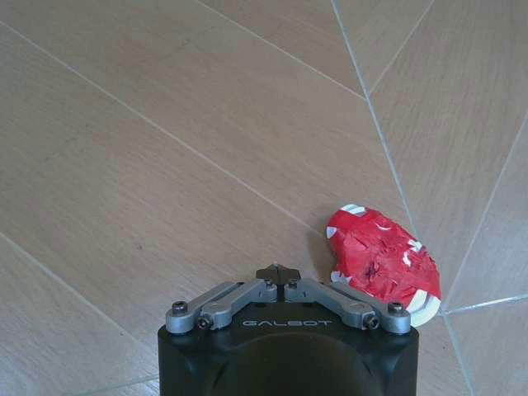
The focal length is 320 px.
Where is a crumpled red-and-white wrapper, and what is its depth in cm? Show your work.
Pixel: (382, 264)
Edges: (325, 230), (441, 293)
Apparent size = sqrt((441 - 325)^2 + (293 - 230)^2) = 132 px
True size ≈ 9.1 cm
Distance = focal length * true size / apparent size = 320 * 9.1 / 132 = 22.1 cm
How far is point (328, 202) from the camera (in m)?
0.27
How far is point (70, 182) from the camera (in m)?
0.26
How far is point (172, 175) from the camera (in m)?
0.27
